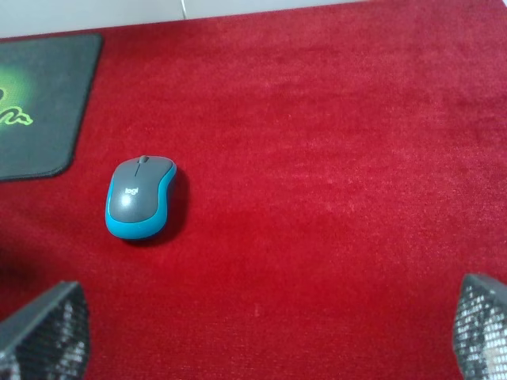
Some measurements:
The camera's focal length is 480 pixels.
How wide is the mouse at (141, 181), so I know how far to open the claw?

5.4 cm

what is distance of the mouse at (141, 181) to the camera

42.5 cm

